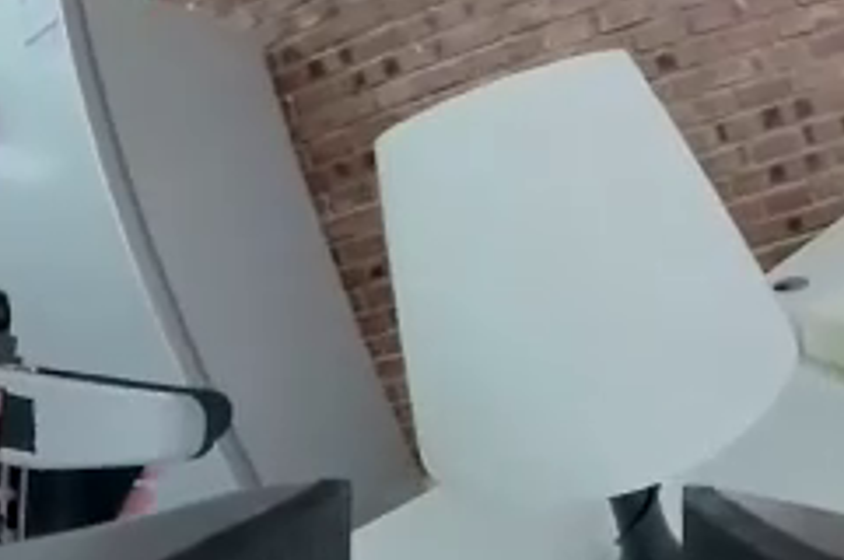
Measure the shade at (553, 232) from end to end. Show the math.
Actual span: about 17.4 cm
Edges: (504, 83), (638, 484)
Span in pixels = sqrt((638 - 504)^2 + (484 - 83)^2) = 423 px
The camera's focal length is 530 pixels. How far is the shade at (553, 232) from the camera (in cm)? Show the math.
Distance = focal length * actual span / span in pixels = 530 * 17.4 / 423 = 21.8 cm
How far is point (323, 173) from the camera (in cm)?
116.5
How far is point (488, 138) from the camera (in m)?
0.22
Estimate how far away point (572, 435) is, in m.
0.20
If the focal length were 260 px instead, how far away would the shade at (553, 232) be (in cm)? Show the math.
Distance = focal length * actual span / span in pixels = 260 * 17.4 / 423 = 10.7 cm
